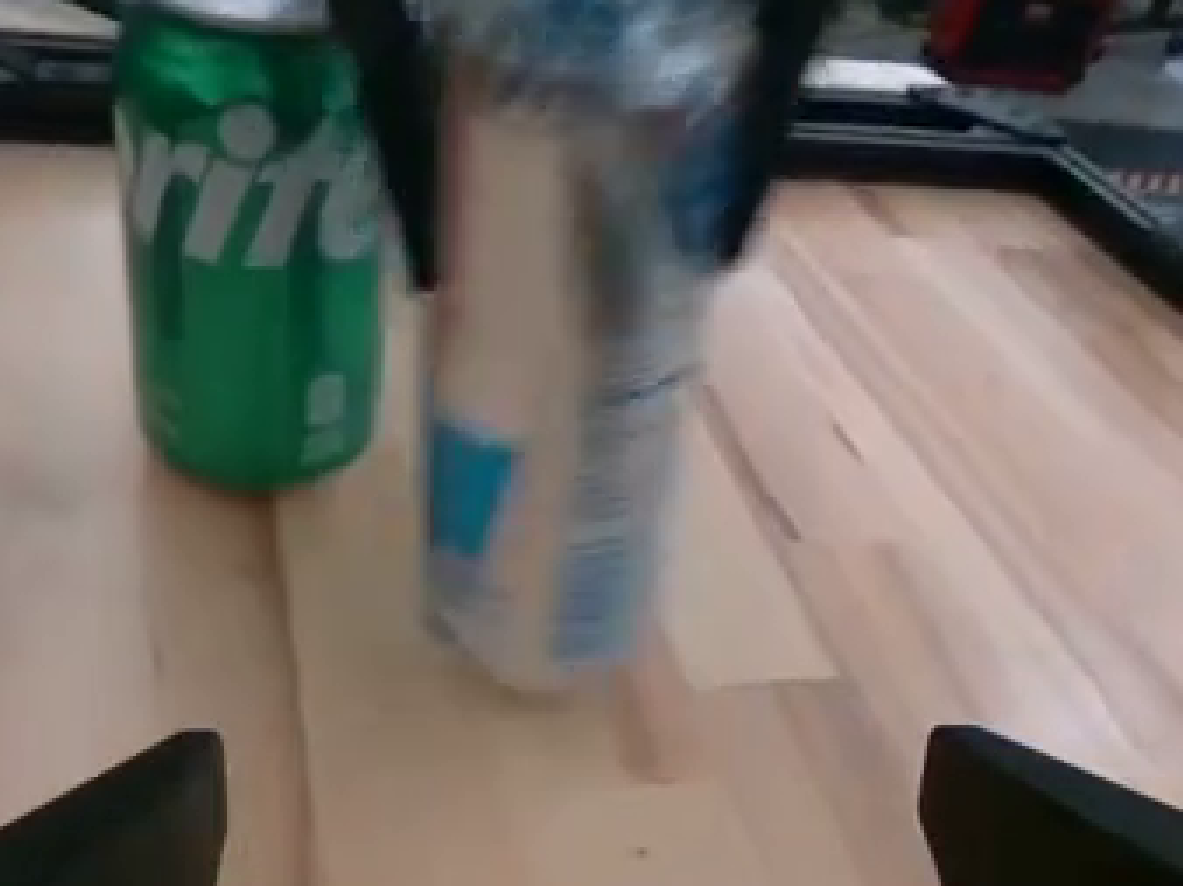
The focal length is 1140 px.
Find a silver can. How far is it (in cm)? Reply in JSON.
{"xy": [586, 89], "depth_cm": 16.4}
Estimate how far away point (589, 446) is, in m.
0.205
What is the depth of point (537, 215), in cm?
17.7
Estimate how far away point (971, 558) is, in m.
0.332
